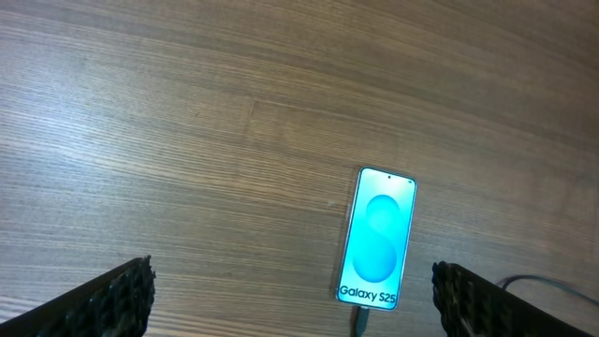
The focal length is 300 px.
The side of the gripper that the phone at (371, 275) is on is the right.
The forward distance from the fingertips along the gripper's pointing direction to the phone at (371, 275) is 0.170 m.
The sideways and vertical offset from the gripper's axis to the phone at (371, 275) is 0.076 m right and 0.172 m down.
